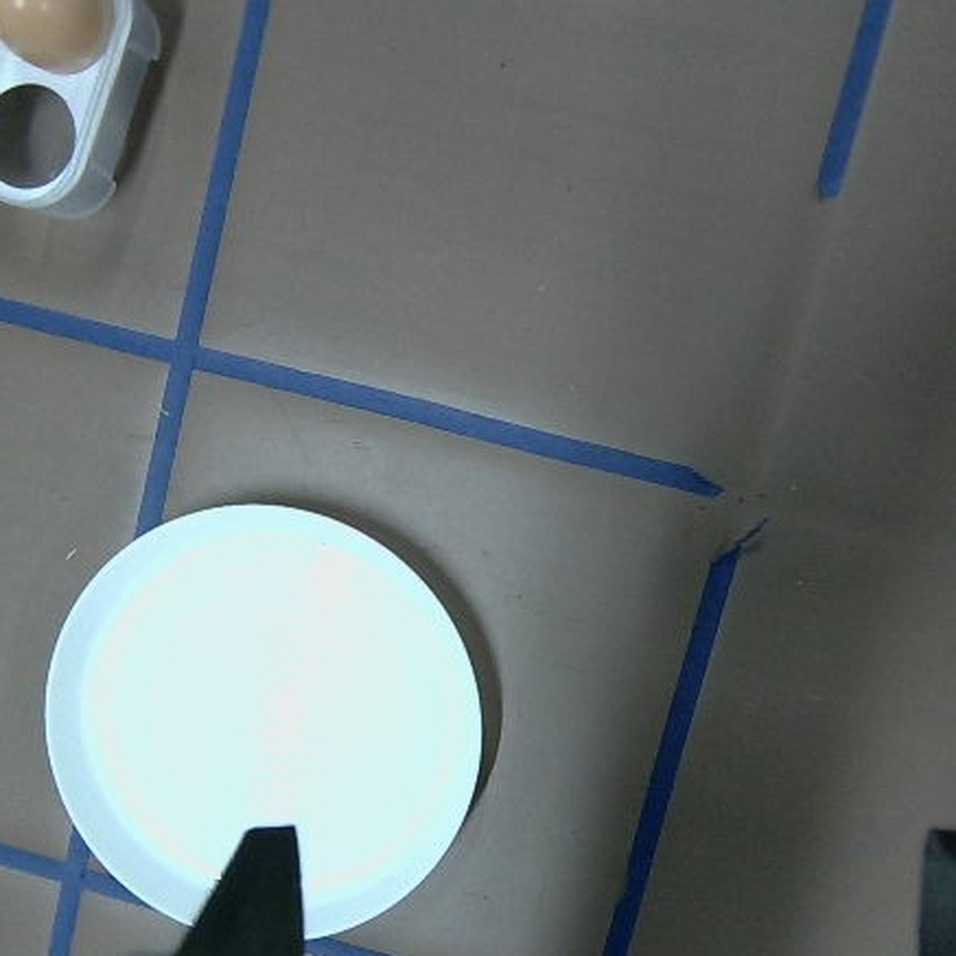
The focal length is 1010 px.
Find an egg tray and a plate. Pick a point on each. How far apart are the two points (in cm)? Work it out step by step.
Egg tray: at (16, 121), depth: about 40.9 cm
Plate: at (254, 668), depth: about 42.8 cm
Gap across the image: about 24.2 cm
Depth gap = 42.8 - 40.9 = 1.9 cm
Straight-line distance = sqrt(gap across the image^2 + depth gap^2) = sqrt(24.2^2 + 1.9^2) = 24.3 cm
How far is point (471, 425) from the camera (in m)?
0.41
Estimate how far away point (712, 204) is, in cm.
39.6
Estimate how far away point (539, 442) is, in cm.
41.1
